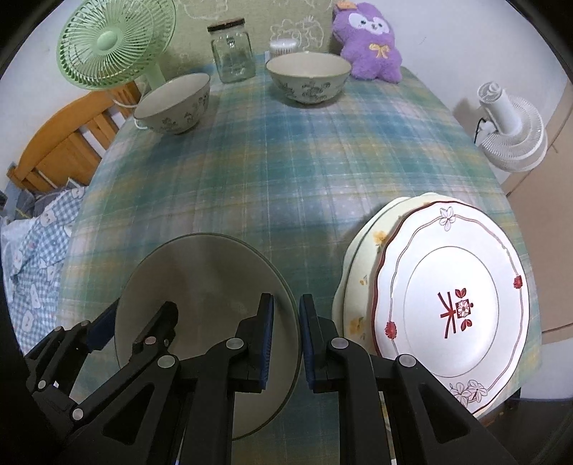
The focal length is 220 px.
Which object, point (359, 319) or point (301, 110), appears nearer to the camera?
point (359, 319)

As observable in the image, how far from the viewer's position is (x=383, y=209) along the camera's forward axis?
0.169 meters

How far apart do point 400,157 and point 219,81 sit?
0.391m

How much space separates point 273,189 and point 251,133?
107 millimetres

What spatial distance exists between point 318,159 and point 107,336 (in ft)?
0.872

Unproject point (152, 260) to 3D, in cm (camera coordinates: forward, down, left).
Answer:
(12.7, 1.0, 8.7)

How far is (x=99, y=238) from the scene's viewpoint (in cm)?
22.5

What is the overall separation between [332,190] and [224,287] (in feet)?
0.484

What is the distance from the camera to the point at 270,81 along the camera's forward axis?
0.337 meters

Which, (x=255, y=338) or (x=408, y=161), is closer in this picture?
(x=255, y=338)

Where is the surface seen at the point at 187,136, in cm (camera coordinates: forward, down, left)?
(28.4, -16.6, 14.8)

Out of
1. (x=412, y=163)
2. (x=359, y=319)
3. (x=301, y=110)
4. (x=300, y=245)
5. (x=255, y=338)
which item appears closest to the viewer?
(x=255, y=338)

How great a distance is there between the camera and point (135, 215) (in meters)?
0.232

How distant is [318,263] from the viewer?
0.193 meters

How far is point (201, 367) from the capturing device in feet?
0.202

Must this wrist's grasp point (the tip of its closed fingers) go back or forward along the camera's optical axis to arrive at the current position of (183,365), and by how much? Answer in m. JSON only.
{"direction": "back", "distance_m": 0.062}

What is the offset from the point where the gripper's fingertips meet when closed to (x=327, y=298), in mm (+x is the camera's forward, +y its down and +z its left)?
(51, 8, -35)

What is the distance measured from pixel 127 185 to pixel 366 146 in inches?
13.30

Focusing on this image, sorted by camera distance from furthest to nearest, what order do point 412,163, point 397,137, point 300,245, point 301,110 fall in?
point 301,110, point 397,137, point 412,163, point 300,245

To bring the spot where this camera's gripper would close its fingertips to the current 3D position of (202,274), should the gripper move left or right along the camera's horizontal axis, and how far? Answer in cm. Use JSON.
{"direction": "left", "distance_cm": 5.6}

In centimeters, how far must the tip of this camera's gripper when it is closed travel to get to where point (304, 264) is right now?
6.9

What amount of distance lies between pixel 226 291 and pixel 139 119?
0.879 ft

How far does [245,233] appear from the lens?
209 mm

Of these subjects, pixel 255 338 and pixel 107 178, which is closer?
pixel 255 338

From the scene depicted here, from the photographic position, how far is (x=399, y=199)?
0.170 metres

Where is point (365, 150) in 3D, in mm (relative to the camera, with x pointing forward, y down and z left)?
(244, -118, -100)

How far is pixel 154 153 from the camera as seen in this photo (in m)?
0.278
